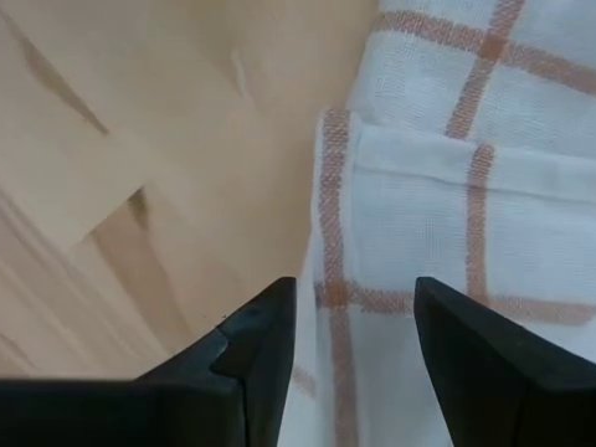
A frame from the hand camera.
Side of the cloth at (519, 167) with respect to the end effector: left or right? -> Right.
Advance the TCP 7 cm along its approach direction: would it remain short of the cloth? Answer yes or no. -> No.
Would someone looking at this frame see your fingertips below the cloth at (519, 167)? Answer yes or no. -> Yes.
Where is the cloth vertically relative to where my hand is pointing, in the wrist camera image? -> Up 2.8 cm.
